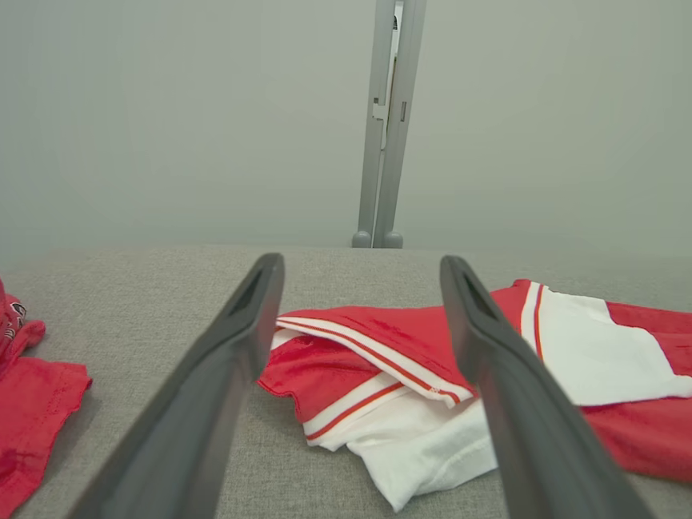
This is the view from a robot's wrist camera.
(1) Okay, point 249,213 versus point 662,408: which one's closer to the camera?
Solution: point 662,408
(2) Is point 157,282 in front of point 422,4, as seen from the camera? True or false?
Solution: true
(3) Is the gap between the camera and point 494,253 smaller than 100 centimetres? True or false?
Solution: true
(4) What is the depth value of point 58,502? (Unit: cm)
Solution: 20.1 centimetres
